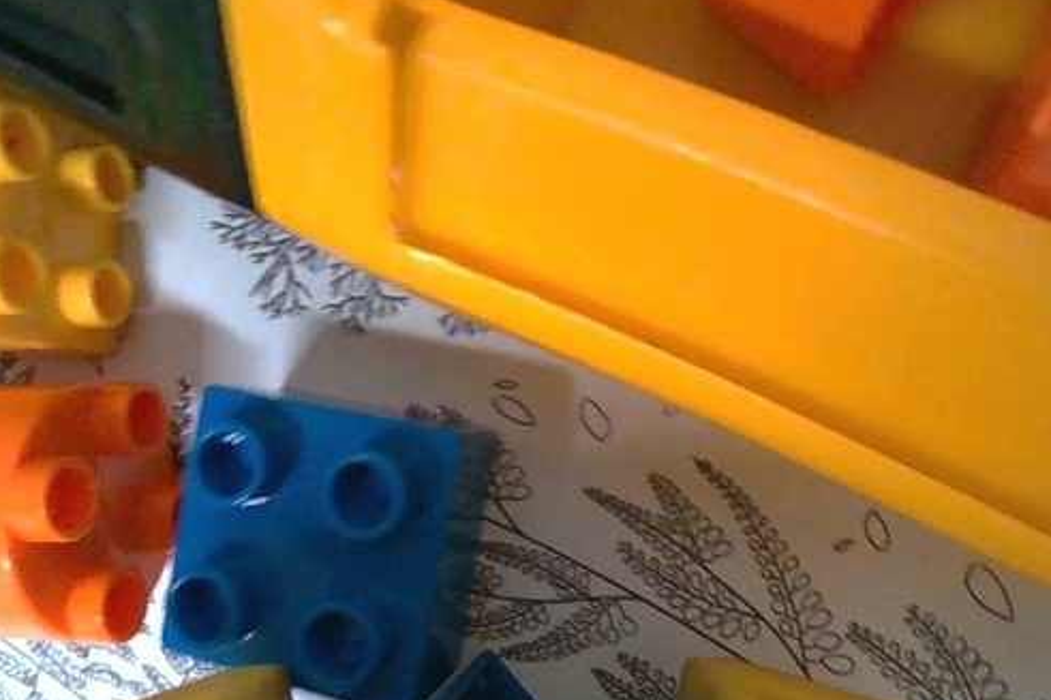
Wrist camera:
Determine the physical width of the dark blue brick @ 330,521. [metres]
roughly 0.034 metres
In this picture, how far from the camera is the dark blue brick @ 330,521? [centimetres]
The depth is 8.8 centimetres.
